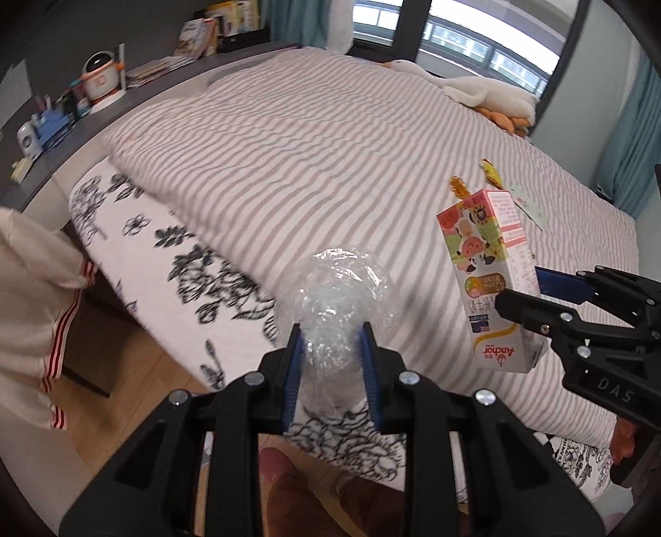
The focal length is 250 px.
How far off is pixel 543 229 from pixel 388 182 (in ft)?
1.46

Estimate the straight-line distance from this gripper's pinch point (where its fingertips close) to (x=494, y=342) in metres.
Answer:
0.11

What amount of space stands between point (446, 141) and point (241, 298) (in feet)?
2.18

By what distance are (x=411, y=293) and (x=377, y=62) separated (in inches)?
53.89

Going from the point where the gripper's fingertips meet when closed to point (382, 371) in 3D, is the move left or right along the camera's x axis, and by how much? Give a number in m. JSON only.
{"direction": "right", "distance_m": 0.018}

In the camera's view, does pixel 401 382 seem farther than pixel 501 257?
No

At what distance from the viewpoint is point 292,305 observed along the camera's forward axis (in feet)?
0.38

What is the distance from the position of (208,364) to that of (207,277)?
0.13m

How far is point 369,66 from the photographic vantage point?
80.1 centimetres

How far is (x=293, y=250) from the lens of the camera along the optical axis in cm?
33.4

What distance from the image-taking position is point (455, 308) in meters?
0.31

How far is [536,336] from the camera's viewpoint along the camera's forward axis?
11.8cm

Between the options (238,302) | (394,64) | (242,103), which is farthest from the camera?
(394,64)

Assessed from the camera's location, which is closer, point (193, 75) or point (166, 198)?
point (166, 198)

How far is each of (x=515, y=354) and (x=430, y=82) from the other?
3.845 ft

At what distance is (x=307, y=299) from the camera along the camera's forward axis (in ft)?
0.37

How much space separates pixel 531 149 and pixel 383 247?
0.93 m

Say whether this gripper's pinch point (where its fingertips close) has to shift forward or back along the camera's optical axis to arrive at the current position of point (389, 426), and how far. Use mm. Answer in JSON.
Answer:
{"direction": "back", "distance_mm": 66}

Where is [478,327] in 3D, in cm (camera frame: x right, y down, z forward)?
(9.8, 4.0, 14.7)

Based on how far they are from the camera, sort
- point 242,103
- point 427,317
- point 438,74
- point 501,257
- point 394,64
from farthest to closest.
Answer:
1. point 438,74
2. point 394,64
3. point 242,103
4. point 427,317
5. point 501,257

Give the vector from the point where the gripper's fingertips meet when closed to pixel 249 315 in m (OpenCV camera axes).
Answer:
(-0.110, 0.029, 0.195)

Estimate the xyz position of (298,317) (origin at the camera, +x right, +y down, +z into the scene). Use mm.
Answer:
(-15, 22, 110)

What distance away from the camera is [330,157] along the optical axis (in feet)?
1.56

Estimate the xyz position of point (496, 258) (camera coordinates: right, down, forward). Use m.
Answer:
(0.097, -0.006, 0.126)

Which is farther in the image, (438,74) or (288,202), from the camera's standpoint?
(438,74)

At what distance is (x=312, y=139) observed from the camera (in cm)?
50.9

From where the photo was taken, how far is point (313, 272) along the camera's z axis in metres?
0.12
